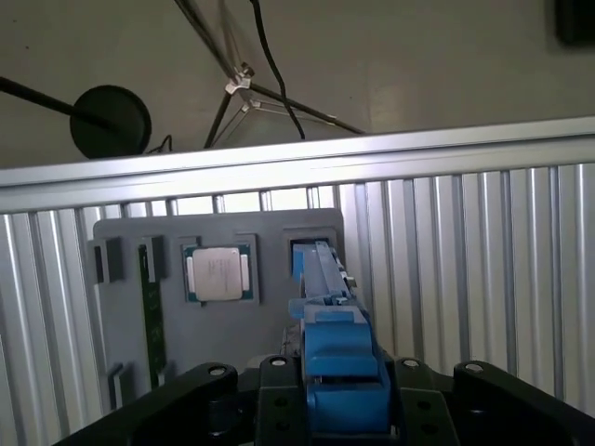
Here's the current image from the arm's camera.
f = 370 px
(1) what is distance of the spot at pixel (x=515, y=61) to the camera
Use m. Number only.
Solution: 1.065
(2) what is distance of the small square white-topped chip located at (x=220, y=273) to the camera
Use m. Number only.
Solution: 0.289
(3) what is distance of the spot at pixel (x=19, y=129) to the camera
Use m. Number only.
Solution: 1.120
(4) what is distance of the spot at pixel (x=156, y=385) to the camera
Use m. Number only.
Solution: 0.288
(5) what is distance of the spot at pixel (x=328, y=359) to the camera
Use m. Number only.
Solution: 0.095
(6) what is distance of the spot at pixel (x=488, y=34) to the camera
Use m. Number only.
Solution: 1.060
